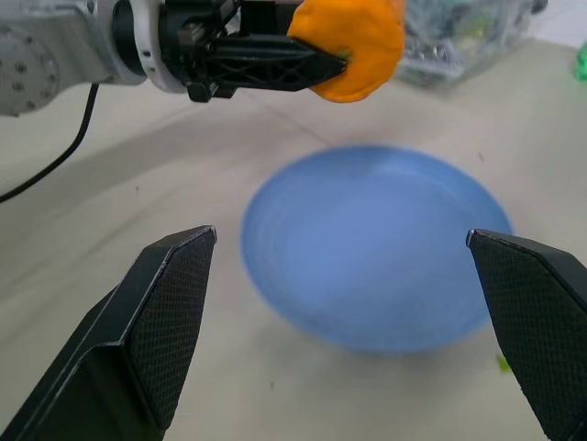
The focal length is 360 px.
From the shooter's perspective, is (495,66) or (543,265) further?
(495,66)

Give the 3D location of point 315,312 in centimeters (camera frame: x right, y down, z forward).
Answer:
(1.9, 6.2, 24.3)

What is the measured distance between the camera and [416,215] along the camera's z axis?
304mm

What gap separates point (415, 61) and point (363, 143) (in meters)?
0.154

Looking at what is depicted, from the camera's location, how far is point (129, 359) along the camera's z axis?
5.8 cm

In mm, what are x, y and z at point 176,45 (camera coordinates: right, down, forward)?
(-65, -102, 209)

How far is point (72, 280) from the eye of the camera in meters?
0.288

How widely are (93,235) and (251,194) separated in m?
0.147

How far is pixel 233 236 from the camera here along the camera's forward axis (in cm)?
30.4

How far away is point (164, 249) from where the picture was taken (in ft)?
0.257

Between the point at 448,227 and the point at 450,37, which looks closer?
the point at 448,227

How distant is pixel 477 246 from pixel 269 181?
250 mm

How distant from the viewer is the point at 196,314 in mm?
85

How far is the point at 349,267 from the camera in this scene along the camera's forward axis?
27.1cm

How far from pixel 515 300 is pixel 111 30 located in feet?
0.824

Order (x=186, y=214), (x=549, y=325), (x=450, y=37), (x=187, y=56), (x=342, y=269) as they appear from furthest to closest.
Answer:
(x=450, y=37), (x=186, y=214), (x=342, y=269), (x=187, y=56), (x=549, y=325)

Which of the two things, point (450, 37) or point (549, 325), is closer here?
point (549, 325)

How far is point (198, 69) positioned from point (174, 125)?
9.87 inches

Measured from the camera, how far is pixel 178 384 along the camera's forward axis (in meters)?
0.073

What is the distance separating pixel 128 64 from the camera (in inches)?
9.22

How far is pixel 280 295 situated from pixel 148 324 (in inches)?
7.69

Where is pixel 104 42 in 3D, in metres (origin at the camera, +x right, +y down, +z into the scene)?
(-0.115, -0.110, 0.222)

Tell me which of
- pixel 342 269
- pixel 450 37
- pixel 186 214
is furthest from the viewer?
pixel 450 37
